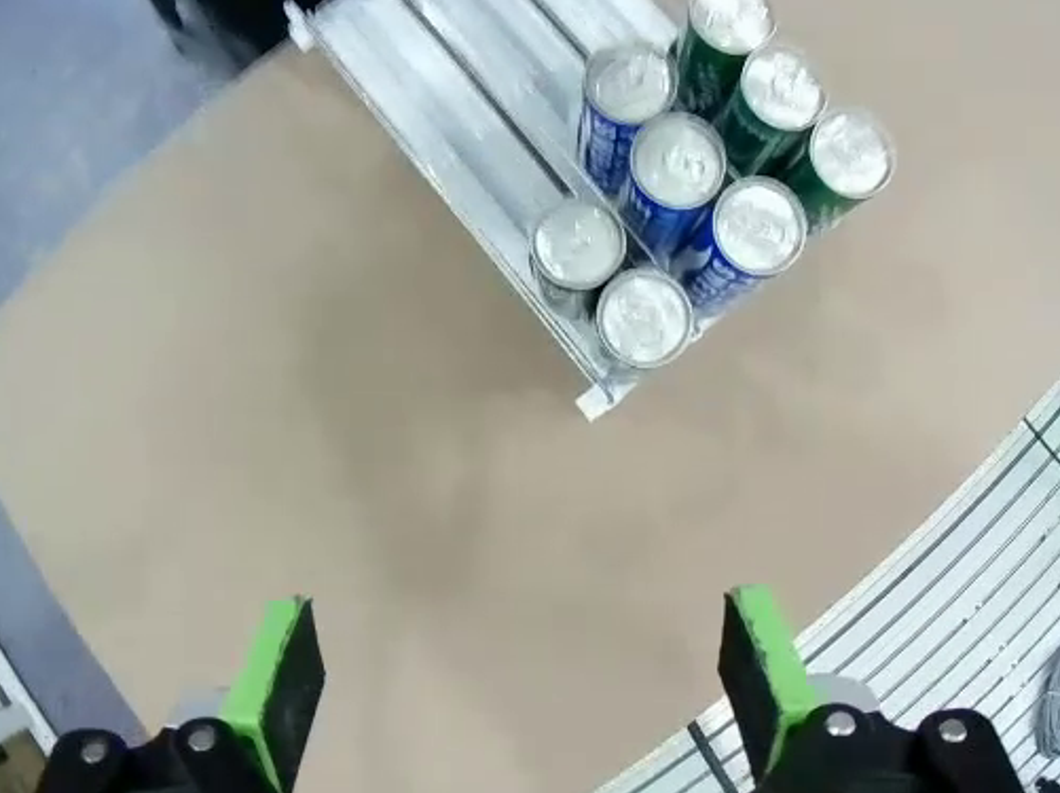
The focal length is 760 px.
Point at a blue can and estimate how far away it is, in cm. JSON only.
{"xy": [752, 237], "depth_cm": 38.5}
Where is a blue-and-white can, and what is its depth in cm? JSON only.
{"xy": [675, 151], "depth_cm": 39.0}
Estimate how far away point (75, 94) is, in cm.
150.2
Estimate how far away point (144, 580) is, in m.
0.53
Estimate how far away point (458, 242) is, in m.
0.54
